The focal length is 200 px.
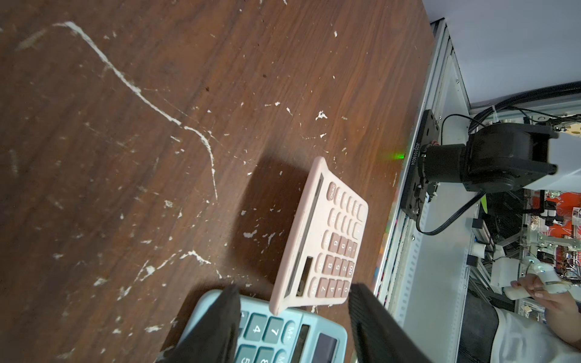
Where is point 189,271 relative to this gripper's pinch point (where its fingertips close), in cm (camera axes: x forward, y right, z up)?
(5.1, -7.4, -1.2)

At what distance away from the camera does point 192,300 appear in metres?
0.148

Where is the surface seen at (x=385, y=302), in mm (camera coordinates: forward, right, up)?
(330, 151, -186)

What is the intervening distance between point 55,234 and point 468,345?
1119mm

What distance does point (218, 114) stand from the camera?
15.5 centimetres

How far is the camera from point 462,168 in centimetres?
30.9

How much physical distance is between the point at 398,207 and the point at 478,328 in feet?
2.524

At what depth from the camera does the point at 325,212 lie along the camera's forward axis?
7.63 inches

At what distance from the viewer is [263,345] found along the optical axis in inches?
6.35

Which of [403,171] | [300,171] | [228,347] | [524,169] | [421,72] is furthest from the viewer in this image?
[421,72]

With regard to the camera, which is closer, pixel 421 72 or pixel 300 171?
pixel 300 171

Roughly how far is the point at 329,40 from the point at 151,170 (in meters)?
0.214

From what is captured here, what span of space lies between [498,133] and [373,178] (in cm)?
16.9

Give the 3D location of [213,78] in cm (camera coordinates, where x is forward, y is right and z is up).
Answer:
(15.1, -5.9, 7.0)

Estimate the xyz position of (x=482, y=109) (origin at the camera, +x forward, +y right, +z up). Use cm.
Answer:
(58.1, 54.2, 18.6)

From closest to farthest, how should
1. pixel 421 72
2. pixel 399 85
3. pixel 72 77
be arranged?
1. pixel 72 77
2. pixel 399 85
3. pixel 421 72

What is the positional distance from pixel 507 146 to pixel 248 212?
328 millimetres

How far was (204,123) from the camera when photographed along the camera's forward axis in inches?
5.86

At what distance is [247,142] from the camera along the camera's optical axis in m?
0.170

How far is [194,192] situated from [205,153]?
28 mm

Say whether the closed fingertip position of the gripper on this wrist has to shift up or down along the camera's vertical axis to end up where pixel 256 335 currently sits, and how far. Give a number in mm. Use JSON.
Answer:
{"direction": "down", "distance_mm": 63}

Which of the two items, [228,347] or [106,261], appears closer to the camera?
[228,347]

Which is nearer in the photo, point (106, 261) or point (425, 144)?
point (106, 261)

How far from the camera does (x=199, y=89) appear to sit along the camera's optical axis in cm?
14.6

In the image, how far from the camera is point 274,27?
182 mm

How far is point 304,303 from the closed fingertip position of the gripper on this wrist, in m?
0.100

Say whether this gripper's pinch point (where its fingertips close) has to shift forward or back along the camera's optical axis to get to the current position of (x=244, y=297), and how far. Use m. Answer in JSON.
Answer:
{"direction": "forward", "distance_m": 0.064}
